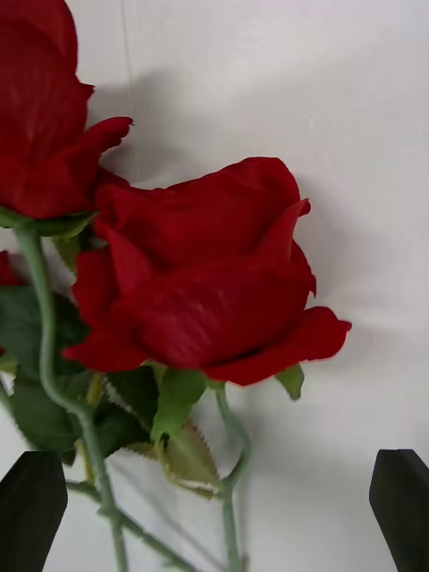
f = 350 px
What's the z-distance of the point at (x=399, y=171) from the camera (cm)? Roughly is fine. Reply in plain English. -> Close to 12 centimeters.
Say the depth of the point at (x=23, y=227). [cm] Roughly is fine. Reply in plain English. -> Maybe 12 centimeters.
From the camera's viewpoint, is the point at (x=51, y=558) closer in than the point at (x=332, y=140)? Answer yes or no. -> No
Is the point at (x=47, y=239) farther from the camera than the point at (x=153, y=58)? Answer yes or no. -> Yes
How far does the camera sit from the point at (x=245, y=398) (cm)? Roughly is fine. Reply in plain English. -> 16 centimeters, roughly.
